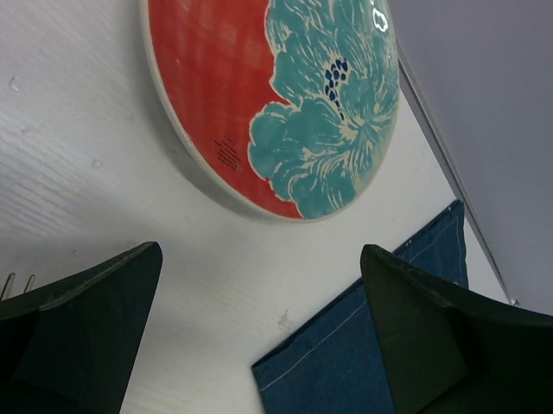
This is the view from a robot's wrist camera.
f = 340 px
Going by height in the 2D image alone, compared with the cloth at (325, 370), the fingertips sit higher.
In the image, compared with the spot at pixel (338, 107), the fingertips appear lower.
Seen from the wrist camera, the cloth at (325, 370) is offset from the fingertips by 0.048m right.
